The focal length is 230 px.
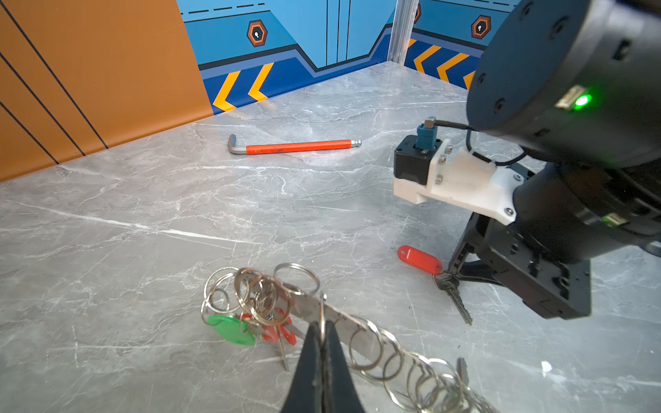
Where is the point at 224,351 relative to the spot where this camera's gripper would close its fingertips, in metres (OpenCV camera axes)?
(-0.086, 0.074, 0.112)

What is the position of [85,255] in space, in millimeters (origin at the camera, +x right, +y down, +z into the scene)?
(-273, 58, 267)

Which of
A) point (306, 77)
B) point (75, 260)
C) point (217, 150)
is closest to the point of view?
point (75, 260)

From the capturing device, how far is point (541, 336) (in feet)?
0.71

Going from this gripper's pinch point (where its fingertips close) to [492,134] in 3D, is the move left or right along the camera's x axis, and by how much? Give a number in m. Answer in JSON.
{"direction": "right", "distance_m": 0.080}

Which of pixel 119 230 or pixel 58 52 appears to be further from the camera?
pixel 58 52

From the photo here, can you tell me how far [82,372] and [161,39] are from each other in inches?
17.80

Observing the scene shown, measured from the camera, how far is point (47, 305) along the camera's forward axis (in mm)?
230

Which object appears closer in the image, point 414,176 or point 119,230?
point 414,176

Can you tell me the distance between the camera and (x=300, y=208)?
0.32 meters

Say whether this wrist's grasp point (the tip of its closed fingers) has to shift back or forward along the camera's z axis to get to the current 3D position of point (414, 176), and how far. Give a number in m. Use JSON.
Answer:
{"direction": "forward", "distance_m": 0.093}

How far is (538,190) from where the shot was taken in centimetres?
14.9

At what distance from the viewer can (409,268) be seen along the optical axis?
0.852 ft

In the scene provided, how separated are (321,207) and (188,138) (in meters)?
0.29

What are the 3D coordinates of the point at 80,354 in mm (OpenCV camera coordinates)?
(-212, 126, 203)

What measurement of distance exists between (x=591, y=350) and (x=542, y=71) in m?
0.26

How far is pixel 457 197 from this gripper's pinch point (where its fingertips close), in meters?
0.14

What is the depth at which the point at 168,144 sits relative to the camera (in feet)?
1.35

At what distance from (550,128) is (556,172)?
7.3 centimetres

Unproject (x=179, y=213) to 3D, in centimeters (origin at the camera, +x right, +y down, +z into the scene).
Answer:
(-19.0, 1.5, 30.8)

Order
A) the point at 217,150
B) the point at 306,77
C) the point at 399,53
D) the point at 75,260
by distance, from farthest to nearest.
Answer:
the point at 399,53, the point at 306,77, the point at 217,150, the point at 75,260

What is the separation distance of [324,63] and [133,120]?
45.3cm

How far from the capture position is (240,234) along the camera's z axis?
0.945ft

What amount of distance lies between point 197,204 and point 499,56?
338 mm

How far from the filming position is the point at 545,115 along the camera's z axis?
0.09m

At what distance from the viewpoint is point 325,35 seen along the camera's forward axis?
579 millimetres
